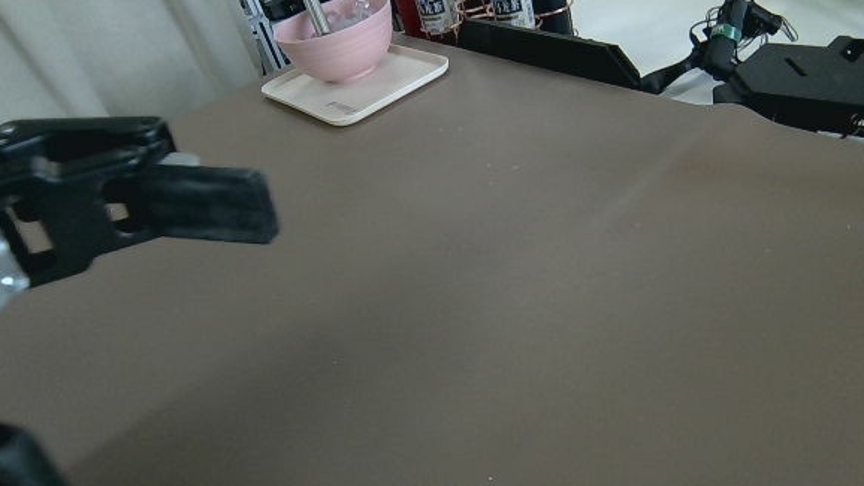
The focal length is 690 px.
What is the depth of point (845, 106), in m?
0.682
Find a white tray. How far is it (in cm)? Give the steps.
Location: (341, 103)
Opposite edges: (288, 105), (448, 65)
Size in the image = sqrt((448 - 288)^2 + (105 - 65)^2) = 165 px
Actual size ≈ 26.8 cm
Distance from the camera = focal length * actual size / size in the image = 690 * 26.8 / 165 = 112.1 cm
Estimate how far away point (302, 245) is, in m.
0.768
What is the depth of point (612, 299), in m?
0.573
